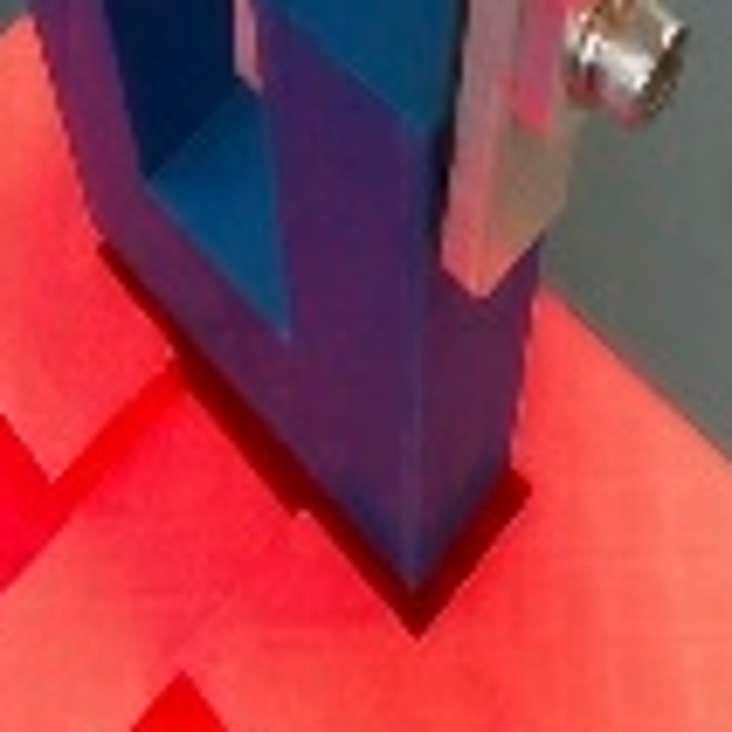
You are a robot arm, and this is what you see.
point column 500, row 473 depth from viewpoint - 0.220 metres
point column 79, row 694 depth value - 0.214 metres
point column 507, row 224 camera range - 0.134 metres
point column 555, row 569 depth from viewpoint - 0.210 metres
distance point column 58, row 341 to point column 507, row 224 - 0.136 metres
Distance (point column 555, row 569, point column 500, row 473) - 0.019 metres
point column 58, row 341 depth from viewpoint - 0.239 metres
